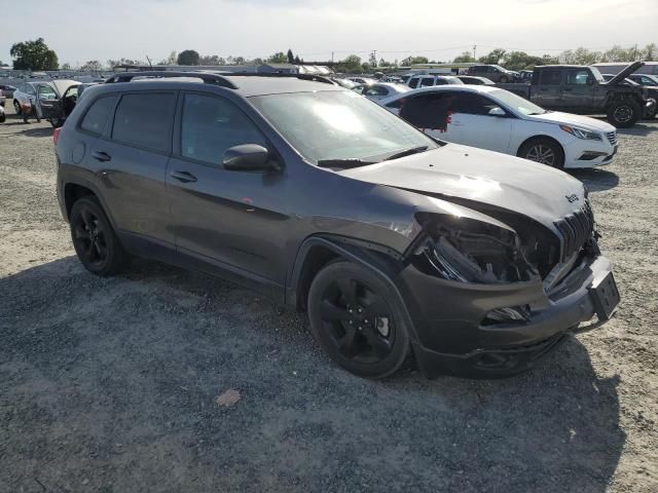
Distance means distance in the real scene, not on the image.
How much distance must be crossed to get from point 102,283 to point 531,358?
3.64 metres

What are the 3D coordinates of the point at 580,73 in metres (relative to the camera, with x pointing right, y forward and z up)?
(7.93, 16.27, 5.46)

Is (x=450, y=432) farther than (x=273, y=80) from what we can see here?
No

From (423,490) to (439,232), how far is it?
1227mm

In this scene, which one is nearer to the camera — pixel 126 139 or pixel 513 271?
pixel 513 271

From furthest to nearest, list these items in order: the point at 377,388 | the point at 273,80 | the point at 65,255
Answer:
the point at 65,255, the point at 273,80, the point at 377,388

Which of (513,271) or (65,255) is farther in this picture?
(65,255)

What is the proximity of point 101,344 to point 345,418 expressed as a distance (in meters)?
1.88

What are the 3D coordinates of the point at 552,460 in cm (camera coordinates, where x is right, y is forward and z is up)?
(108, 249, -103)

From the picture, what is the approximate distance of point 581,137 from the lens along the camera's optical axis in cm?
853

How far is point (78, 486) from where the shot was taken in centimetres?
239

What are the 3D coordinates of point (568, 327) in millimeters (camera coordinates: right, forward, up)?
(1257, 2713, -425)

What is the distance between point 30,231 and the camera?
6160 millimetres

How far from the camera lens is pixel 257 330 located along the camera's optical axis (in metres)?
3.78

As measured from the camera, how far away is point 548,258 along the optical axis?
285 cm

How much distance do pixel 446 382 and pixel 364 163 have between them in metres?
1.44

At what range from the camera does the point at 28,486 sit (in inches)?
94.6

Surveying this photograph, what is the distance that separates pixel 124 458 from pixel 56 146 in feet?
11.3

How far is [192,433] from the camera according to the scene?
2719 millimetres

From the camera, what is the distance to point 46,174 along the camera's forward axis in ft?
31.6

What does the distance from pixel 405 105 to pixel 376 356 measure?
7.41m

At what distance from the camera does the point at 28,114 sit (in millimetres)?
19609

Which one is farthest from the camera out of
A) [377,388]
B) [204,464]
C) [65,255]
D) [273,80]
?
[65,255]
